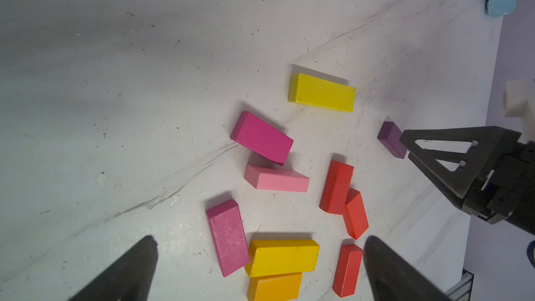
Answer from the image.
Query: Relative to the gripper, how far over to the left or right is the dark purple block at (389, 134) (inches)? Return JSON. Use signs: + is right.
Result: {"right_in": 7}
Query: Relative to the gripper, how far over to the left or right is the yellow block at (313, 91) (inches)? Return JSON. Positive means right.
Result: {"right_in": 2}
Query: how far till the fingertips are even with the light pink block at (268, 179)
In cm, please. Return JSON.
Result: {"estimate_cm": 9}
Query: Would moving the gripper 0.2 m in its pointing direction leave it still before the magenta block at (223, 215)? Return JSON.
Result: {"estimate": false}
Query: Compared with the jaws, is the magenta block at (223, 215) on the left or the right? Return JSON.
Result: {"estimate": "left"}
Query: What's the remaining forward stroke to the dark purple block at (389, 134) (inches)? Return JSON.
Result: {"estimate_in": 8}
